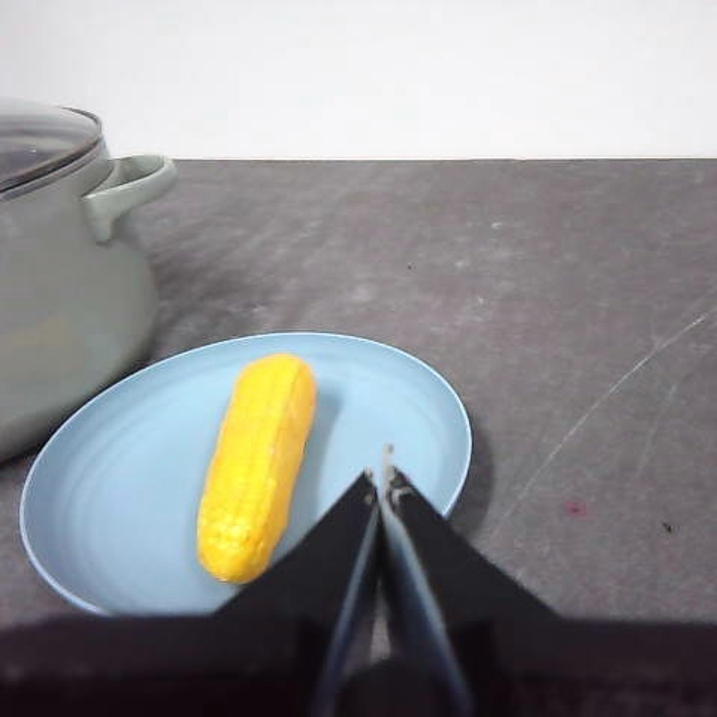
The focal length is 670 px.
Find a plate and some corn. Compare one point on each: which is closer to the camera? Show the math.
Plate: at (112, 489), depth ≈ 31.7 cm
Corn: at (256, 463), depth ≈ 27.7 cm
Comparison: 27.7 < 31.7
Closer to the camera: corn
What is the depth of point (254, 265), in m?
0.547
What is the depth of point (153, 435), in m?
0.349
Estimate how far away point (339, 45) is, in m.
0.719
